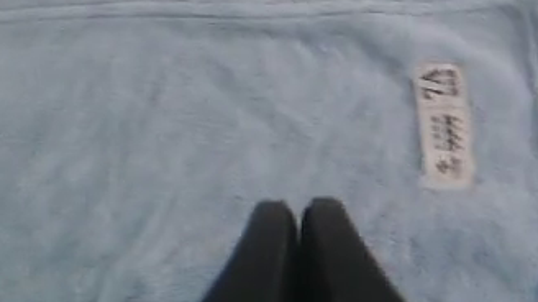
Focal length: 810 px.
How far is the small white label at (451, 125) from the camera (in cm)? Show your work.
Real size ≈ 2.1 cm
Endpoints: (420, 128), (469, 124)
Size in pixels = √((469 − 420)² + (128 − 124)²) = 49 px
Depth = focal length × real size / size in pixels = 810 × 2.1 / 49 = 34.7 cm
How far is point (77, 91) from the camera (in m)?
0.375
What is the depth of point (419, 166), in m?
0.341
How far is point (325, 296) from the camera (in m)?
0.089
